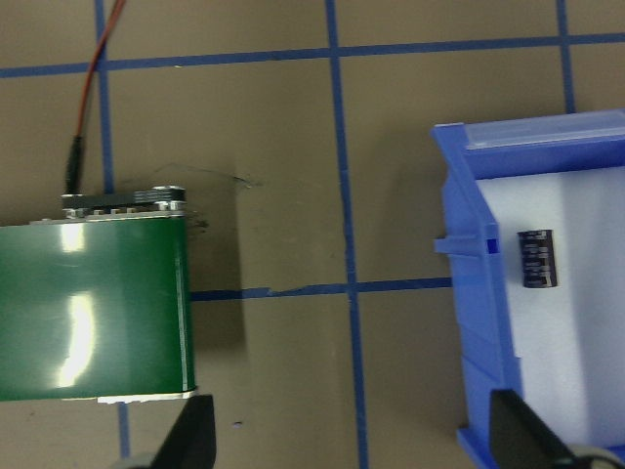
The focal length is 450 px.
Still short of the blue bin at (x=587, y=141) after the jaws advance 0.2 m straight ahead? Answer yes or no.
Yes
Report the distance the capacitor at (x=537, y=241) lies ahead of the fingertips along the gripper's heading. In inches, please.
10.2 in in the pointing direction.
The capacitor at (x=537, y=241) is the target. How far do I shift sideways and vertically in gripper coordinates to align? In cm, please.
Move the gripper 19.2 cm right and 2.8 cm up.
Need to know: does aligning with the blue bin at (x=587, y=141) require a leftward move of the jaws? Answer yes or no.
No
